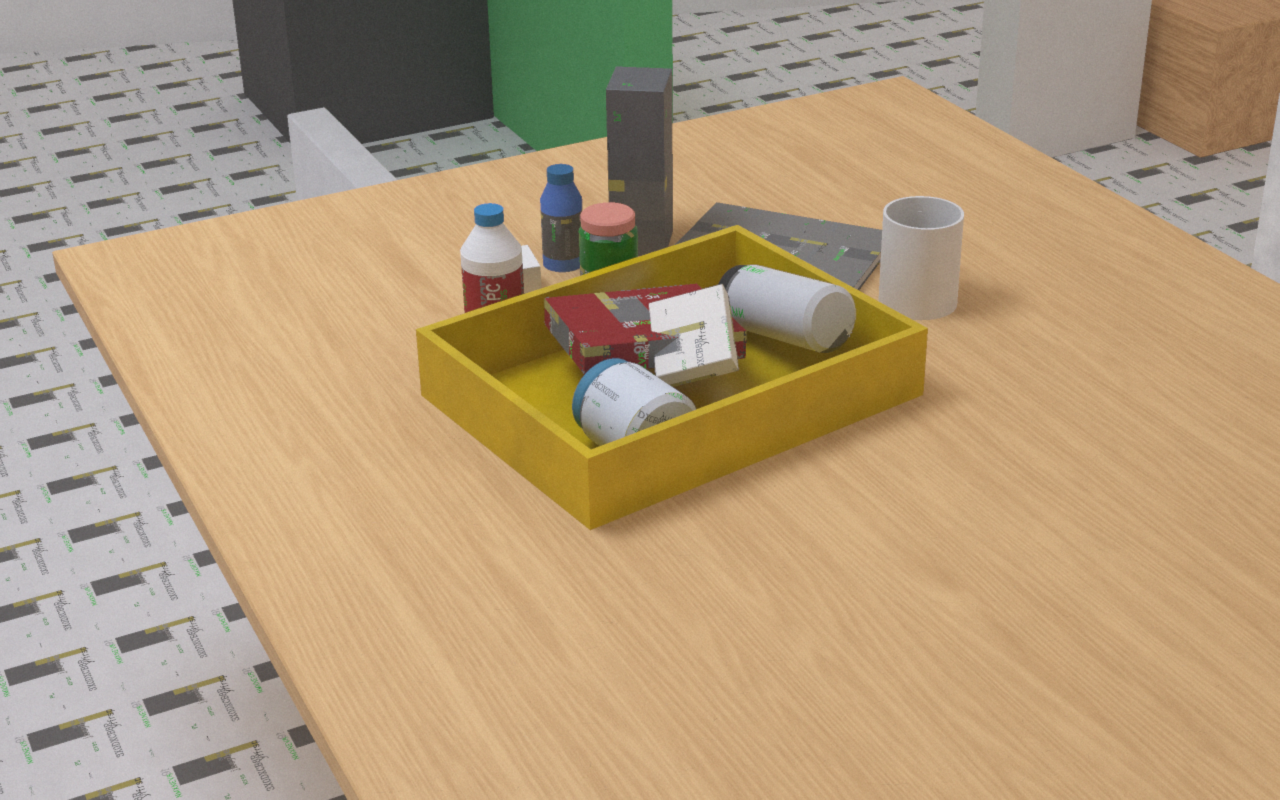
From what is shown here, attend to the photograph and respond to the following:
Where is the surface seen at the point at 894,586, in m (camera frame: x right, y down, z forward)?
(0.215, 0.158, 1.606)

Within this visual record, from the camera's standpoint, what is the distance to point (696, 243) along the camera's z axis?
6.628 feet

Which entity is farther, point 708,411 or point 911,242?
point 911,242

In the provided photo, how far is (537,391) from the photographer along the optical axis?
189.6cm

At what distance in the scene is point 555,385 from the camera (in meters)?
1.91

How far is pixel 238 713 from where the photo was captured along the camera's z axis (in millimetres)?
2540

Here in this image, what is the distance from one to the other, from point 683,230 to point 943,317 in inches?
13.98

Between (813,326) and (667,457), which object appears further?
(813,326)

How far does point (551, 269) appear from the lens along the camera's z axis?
2.14 metres

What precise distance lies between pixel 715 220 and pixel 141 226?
6.608 ft

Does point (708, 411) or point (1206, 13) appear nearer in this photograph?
point (708, 411)

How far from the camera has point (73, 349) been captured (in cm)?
343.5

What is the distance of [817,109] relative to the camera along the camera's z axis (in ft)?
8.37

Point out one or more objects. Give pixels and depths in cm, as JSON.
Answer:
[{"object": "box", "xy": [695, 335], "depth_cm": 180.8}]

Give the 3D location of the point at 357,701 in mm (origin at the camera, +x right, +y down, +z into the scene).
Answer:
(-221, 236, 1484)

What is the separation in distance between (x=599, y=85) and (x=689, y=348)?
6.852ft

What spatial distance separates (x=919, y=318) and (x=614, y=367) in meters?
0.41

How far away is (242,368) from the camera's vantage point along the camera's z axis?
6.404 feet
